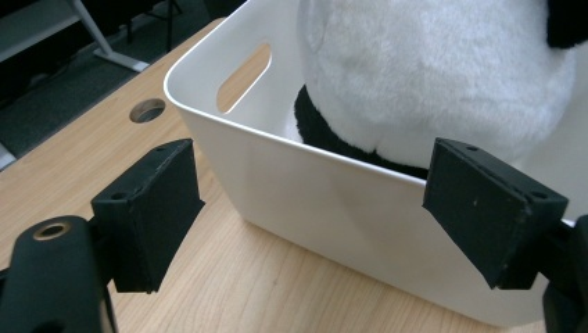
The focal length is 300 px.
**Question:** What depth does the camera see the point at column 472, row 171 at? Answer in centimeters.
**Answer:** 8.0 centimeters

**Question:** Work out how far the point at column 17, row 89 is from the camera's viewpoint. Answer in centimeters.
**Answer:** 179.4 centimeters

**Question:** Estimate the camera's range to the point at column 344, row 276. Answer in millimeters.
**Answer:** 239 millimeters

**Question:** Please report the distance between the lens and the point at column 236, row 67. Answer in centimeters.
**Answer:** 23.6 centimeters

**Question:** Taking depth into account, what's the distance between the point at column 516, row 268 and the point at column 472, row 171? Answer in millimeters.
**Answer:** 25 millimeters

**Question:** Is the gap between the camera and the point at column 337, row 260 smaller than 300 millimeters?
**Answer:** yes

